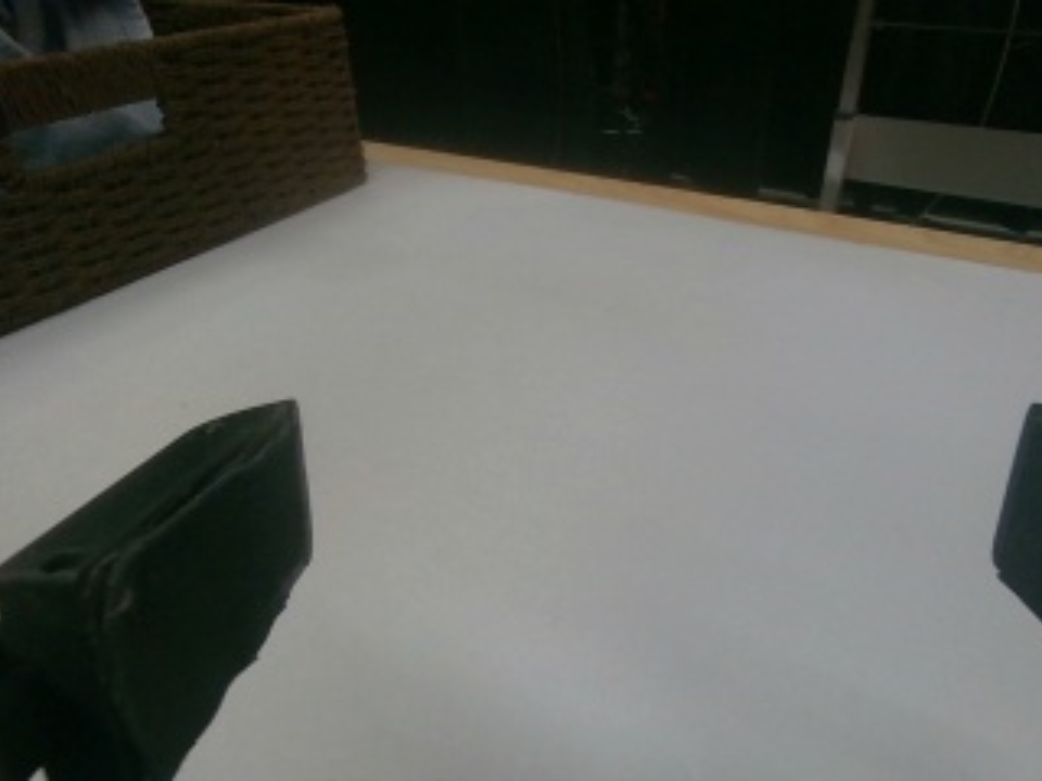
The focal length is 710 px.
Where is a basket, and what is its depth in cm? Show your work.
Position in the image: (21, 239)
Opposite edges: (74, 54), (138, 279)
Span in the image = √((138 - 74)² + (279 - 54)²) = 234 px
Real span ≈ 11.6 cm
Distance from the camera = focal length · real span / span in the image = 710 · 11.6 / 234 = 35.2 cm
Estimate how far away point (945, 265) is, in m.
0.407
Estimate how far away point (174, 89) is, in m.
0.391
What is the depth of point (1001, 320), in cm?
35.3
